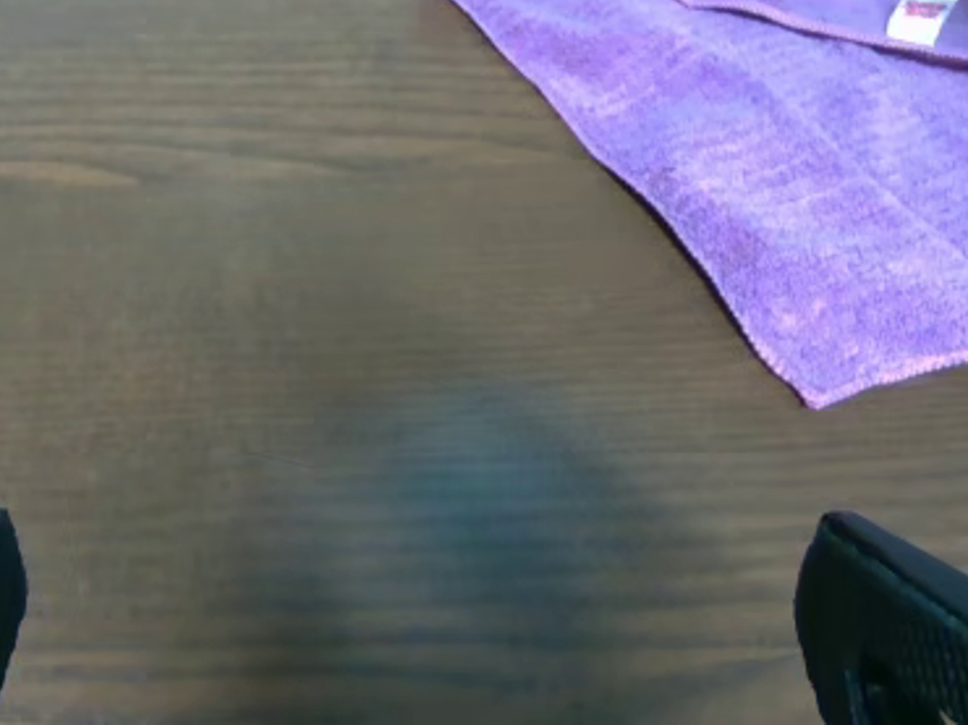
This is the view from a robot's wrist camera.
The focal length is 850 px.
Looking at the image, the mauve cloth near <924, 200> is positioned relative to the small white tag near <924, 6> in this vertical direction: down.
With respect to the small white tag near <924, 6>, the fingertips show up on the left side of the frame.
